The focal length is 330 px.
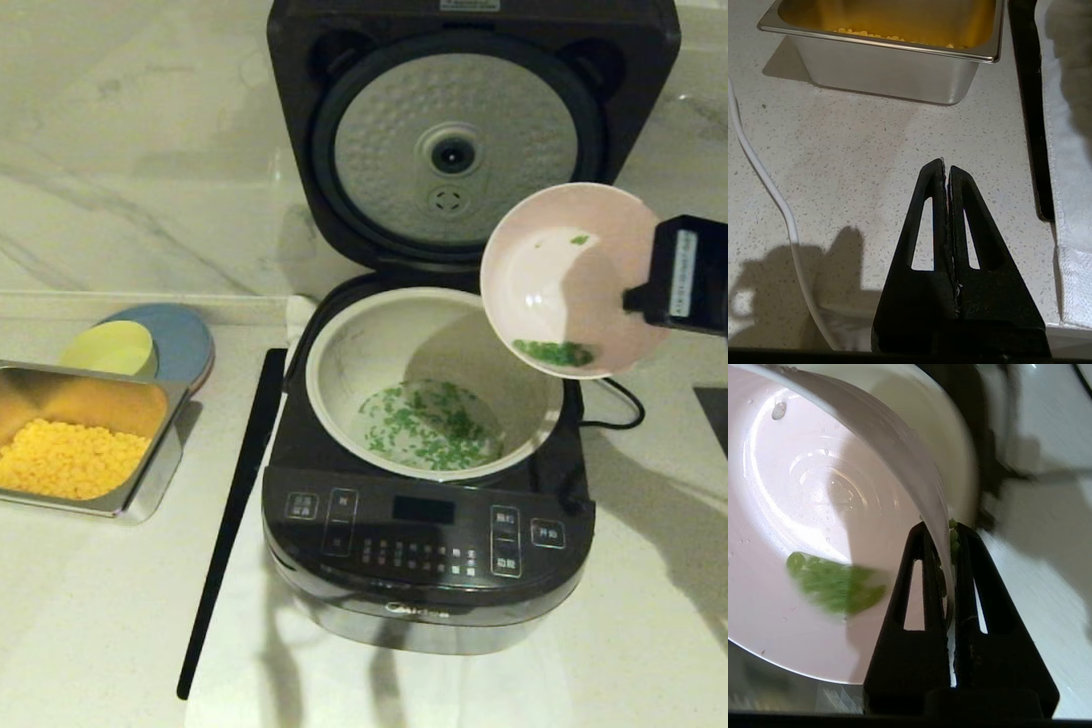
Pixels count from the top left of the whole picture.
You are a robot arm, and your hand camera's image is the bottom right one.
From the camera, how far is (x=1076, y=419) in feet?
1.251

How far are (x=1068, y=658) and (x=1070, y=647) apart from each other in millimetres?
13

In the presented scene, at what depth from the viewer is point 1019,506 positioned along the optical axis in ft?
1.253

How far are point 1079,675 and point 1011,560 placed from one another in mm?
147

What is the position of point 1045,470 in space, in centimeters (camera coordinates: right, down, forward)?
(15.9, -8.9, 38.2)

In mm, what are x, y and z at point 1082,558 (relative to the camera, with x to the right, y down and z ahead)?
(199, 14, 373)

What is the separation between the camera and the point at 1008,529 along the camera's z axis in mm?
385

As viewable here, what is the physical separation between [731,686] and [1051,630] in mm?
326

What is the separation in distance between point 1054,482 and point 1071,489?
0.022m

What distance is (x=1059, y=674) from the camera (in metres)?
0.366

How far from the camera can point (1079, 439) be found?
38.1 cm

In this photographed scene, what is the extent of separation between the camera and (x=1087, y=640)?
0.363 metres

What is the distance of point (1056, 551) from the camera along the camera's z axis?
380 millimetres

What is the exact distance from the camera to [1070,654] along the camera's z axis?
36.6 centimetres
